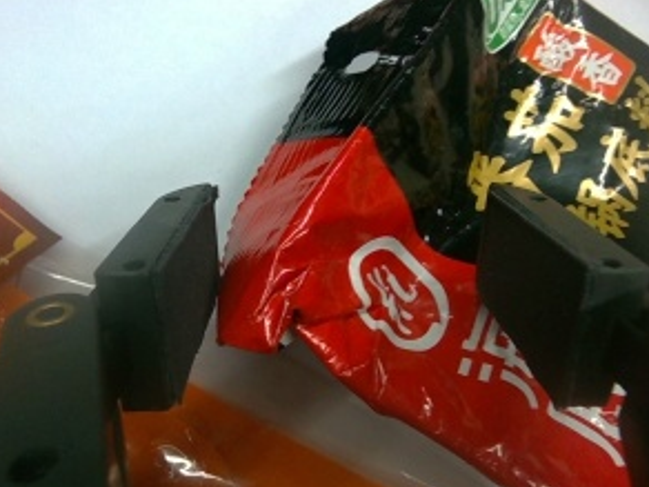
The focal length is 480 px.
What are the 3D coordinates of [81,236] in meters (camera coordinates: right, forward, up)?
(-0.061, 0.119, 0.002)

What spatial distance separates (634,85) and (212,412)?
0.493ft

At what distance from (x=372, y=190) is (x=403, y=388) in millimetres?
41

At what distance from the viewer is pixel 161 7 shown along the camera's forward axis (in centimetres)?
15.0

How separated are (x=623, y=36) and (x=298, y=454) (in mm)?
152

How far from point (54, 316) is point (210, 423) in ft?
0.163

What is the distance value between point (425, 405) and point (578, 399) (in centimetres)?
2.6

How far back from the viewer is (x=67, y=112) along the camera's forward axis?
130 mm

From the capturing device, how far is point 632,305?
70mm

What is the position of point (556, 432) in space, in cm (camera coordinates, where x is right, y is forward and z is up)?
(4.3, 9.0, -3.5)

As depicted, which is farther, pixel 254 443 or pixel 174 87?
pixel 174 87

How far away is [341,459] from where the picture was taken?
0.371 ft

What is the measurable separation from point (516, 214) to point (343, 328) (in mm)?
38

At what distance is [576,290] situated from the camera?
72mm

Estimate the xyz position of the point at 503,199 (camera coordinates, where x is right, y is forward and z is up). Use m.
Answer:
(0.034, 0.093, 0.008)

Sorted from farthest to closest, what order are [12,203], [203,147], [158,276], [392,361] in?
[203,147]
[12,203]
[392,361]
[158,276]

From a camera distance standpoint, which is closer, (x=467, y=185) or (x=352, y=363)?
(x=352, y=363)

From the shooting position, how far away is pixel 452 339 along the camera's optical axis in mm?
99

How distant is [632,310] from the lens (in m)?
0.071

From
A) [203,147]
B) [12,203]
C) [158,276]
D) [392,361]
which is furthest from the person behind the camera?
[203,147]

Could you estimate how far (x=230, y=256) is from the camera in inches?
3.69

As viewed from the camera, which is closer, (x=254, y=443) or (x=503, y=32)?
(x=254, y=443)

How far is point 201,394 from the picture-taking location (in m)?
0.109
